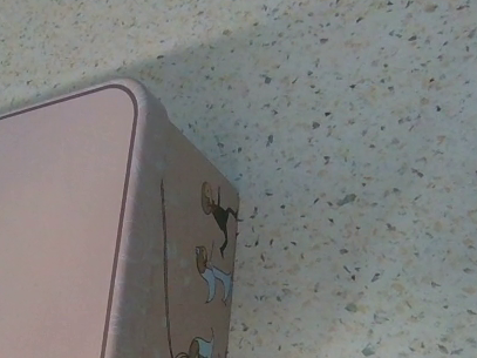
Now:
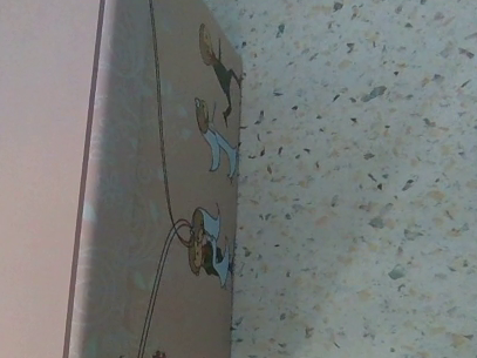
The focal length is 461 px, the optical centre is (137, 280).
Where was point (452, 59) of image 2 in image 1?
[407, 176]
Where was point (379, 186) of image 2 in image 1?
[352, 276]
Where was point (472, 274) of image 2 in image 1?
[428, 354]
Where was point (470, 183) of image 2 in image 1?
[424, 279]
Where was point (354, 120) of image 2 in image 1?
[331, 220]
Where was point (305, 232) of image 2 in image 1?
[293, 313]
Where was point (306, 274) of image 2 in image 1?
[294, 348]
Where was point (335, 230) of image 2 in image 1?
[318, 312]
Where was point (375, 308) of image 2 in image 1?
out of view
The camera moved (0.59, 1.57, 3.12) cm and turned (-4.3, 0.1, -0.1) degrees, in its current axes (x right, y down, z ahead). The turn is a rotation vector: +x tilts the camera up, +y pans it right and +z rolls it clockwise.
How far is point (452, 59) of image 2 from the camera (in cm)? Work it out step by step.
In image 1: (407, 176)
Lens distortion: too large to triangulate
Depth by eye ≈ 14.0 cm
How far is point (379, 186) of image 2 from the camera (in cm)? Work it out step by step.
In image 1: (352, 276)
Lens distortion: small
With the camera's turn undone = (352, 276) rotated by (4.3, -0.1, 0.1) degrees = (352, 242)
Shift in y = 242 − 186 = 56 px
Pixels from centre = 242 − 280 = -38 px
Depth = (focal length × move down − pixels from centre × move ahead) ÷ shift = (461 × 1.57 − (-38) × 3.12) ÷ 56 = (723.77 − (-118.56)) ÷ 56 = 842.33 ÷ 56 = 15.0 cm
